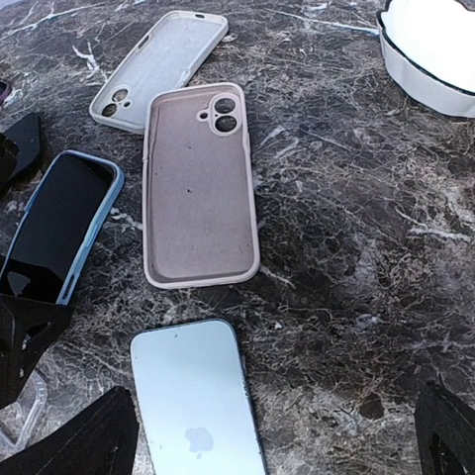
[request] If you had to point to where the white bowl seen at [461, 76] isn't, would you point left or right of centre?
[reply] Left
[request] Would telling the robot to swing its gripper leftward in the camera frame send it away from it or toward it, with respect to the pale phone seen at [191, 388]?
[reply] Toward it
